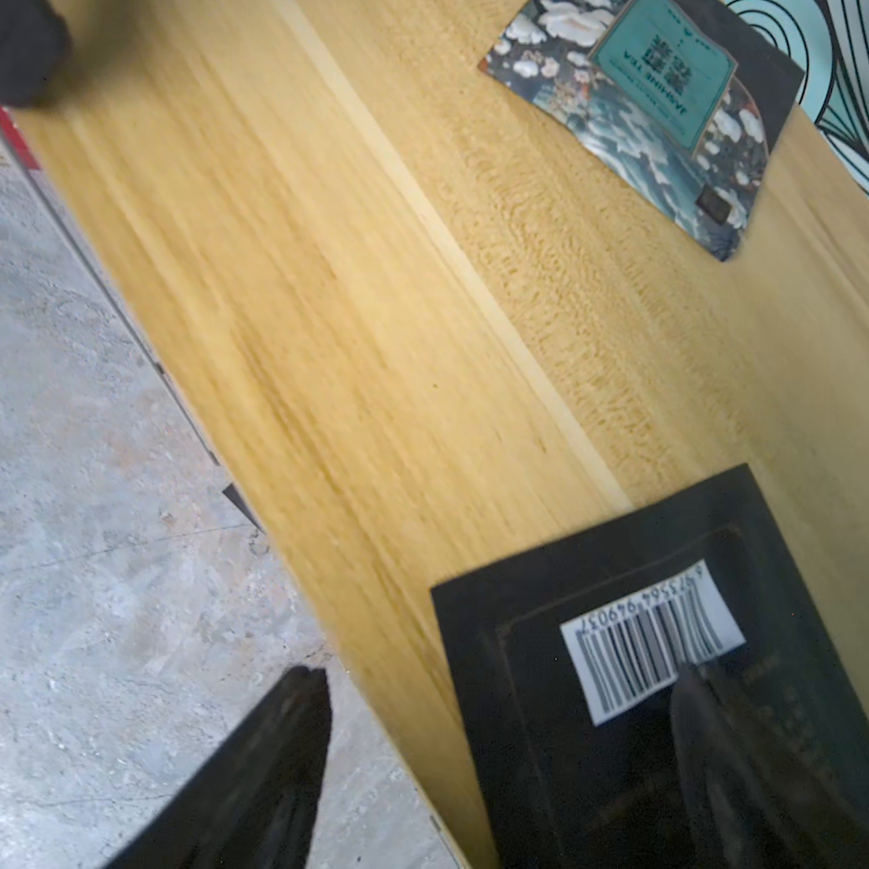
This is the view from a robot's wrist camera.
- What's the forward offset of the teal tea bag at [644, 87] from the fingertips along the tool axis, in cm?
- Approximately 10.4 centimetres.
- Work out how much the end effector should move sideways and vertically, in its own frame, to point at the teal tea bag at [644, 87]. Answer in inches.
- Go 1.6 inches to the right and 3.6 inches up.
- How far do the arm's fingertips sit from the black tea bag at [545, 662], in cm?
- Around 1.1 centimetres, I'd say.
